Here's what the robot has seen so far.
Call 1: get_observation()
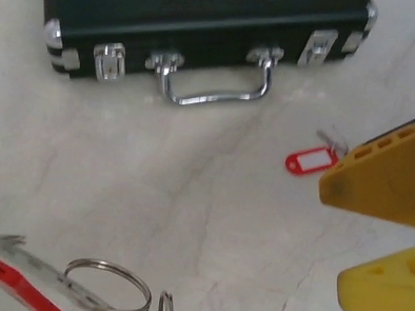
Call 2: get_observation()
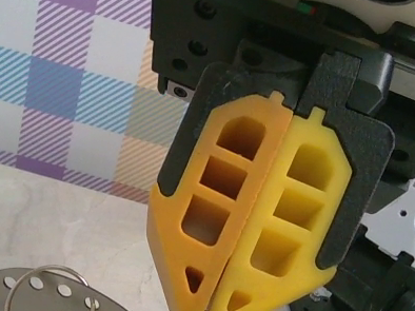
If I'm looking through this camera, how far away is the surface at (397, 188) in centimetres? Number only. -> 15
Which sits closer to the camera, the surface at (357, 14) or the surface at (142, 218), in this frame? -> surface at (357, 14)
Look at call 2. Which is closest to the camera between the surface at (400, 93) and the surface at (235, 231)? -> surface at (235, 231)
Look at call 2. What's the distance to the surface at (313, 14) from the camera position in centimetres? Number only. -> 12
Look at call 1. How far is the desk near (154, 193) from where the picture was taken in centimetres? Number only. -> 34
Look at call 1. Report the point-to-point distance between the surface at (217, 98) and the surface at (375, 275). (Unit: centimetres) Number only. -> 28
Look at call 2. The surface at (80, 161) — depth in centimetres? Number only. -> 72
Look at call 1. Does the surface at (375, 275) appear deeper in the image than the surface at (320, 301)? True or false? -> False.
